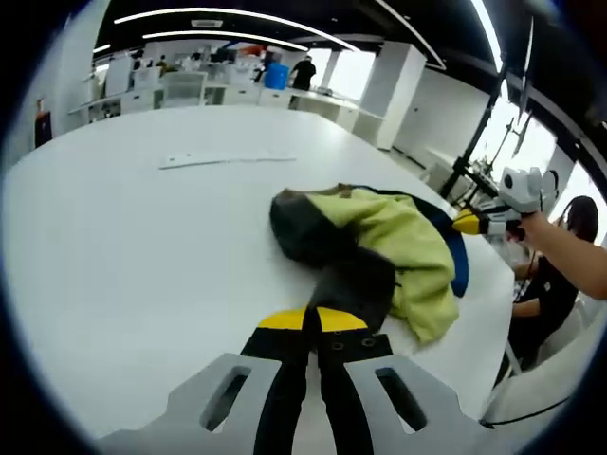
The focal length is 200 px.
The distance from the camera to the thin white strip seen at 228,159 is 0.35 m.
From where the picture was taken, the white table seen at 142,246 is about 0.17 m away.
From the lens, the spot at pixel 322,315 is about 0.10 m away.
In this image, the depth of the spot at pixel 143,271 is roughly 0.15 m.
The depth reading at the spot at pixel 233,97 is 1.75 m.
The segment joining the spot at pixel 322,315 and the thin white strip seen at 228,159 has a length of 0.35 m.
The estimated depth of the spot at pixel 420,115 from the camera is 3.73 m.
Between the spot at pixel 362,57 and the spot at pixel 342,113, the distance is 3.36 m.
